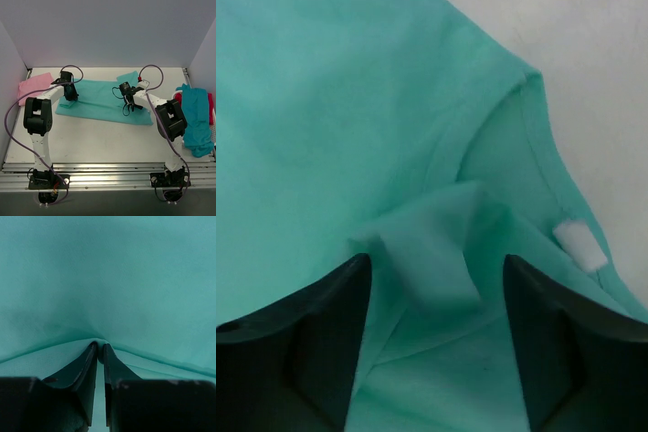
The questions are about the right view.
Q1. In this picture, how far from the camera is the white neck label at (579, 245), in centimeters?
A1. Approximately 17.8 cm.

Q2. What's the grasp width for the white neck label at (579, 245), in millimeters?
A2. Approximately 16 mm.

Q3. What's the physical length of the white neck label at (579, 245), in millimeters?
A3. Approximately 29 mm.

